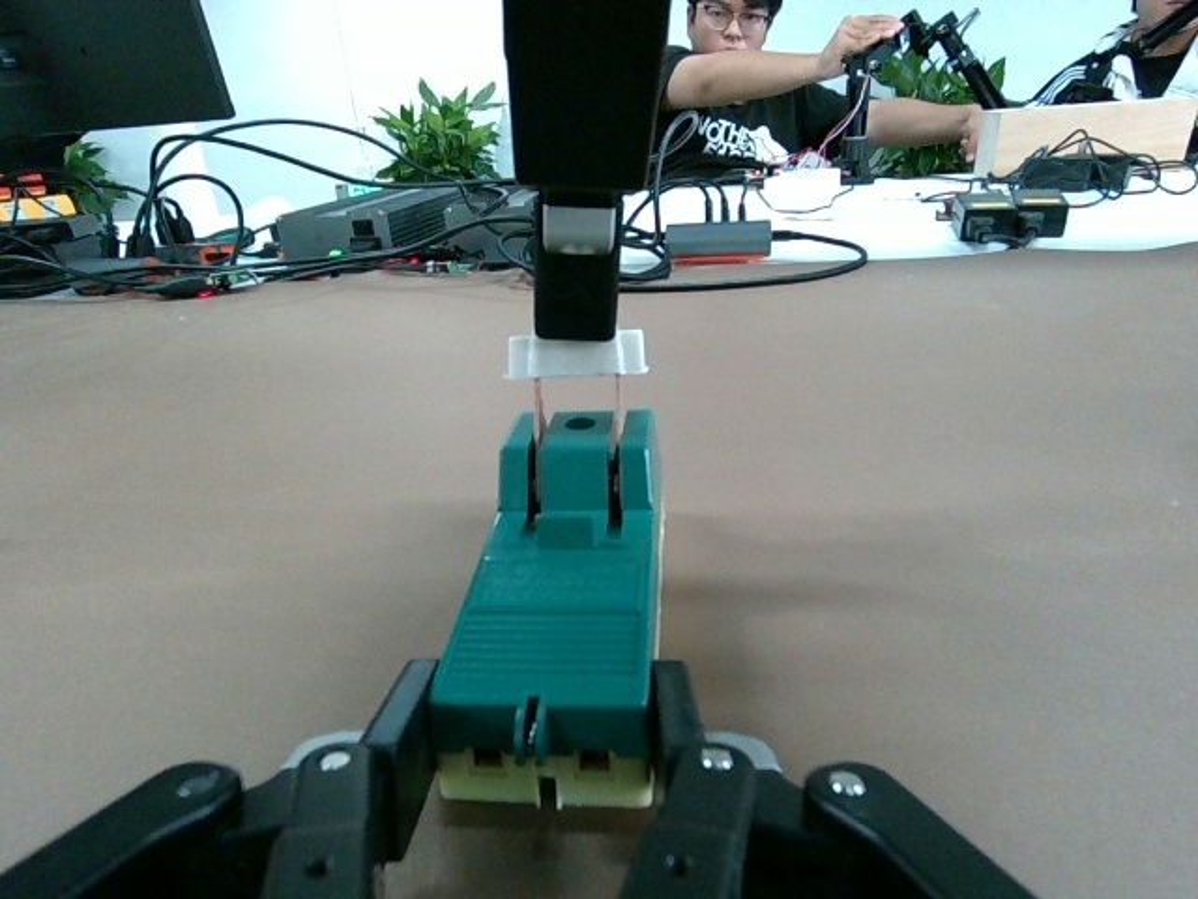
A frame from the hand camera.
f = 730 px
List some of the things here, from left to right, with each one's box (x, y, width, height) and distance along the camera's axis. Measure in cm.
- black computer monitor: [0, 0, 234, 172], 73.9 cm
- gray electronic device box: [277, 187, 185, 73], 73.2 cm
- gray electronic device box: [446, 187, 91, 81], 66.5 cm
- black power adapter: [1016, 154, 118, 39], 90.3 cm

